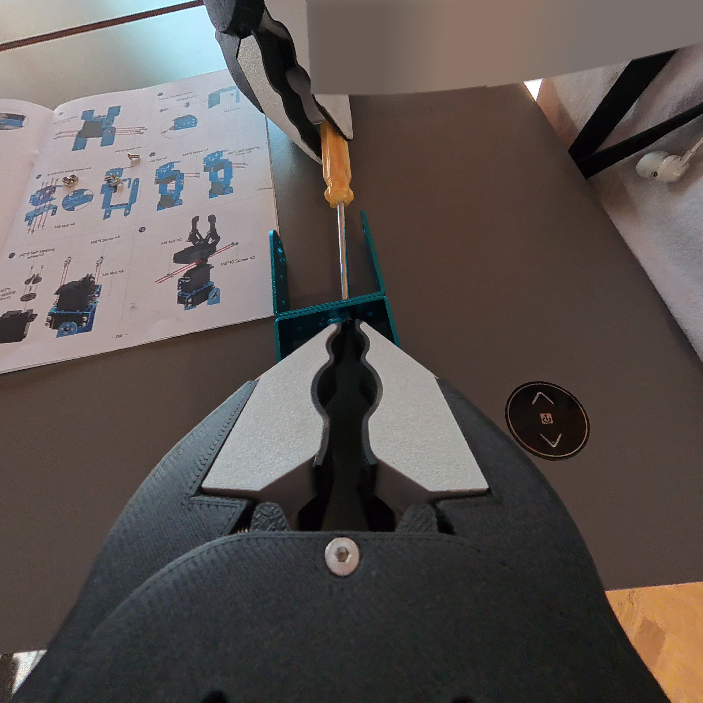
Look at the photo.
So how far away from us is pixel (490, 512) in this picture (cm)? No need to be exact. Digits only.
6
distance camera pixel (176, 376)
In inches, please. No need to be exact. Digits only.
6
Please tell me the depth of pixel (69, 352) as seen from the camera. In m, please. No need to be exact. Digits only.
0.18
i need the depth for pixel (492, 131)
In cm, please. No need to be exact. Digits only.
21
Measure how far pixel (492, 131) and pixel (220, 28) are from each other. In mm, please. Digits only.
202
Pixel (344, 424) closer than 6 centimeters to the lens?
No
